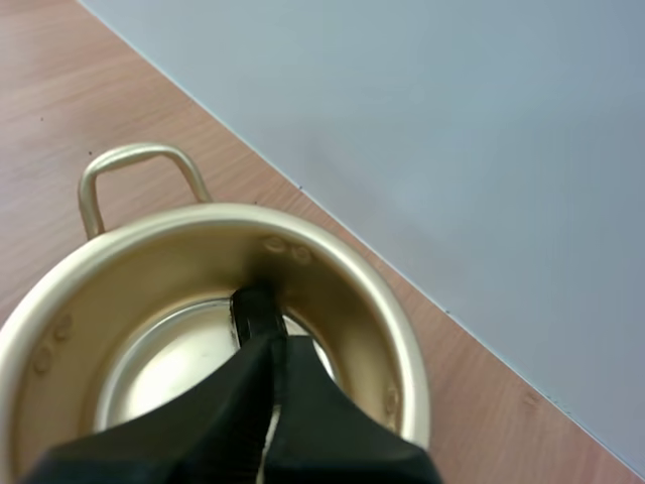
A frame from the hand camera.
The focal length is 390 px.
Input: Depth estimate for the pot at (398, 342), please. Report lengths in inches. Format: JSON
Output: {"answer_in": 6.4}
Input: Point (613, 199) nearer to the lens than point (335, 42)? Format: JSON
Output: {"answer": true}
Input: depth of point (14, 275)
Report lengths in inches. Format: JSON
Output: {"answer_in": 8.7}
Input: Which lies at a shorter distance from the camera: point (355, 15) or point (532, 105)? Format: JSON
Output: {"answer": "point (532, 105)"}
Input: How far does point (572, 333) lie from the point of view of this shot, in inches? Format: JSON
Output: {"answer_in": 8.2}
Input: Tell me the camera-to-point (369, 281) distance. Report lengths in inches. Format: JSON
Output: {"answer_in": 6.8}
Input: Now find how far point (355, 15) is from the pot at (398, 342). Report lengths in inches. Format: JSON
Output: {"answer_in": 6.0}
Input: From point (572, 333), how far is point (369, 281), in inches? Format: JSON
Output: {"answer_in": 4.9}
